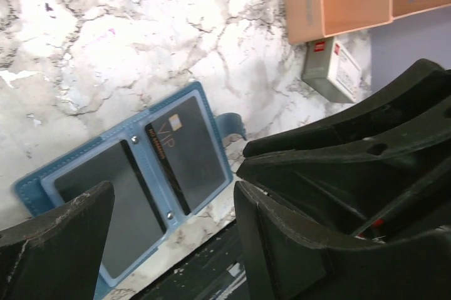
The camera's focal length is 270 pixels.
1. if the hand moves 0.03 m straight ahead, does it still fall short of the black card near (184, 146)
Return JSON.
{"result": true}
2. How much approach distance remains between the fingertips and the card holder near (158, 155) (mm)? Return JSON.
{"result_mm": 47}
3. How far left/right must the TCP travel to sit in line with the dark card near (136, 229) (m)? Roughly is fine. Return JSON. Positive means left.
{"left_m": 0.03}
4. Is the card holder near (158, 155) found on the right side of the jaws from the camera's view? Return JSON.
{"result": false}
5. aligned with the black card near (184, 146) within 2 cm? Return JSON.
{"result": false}
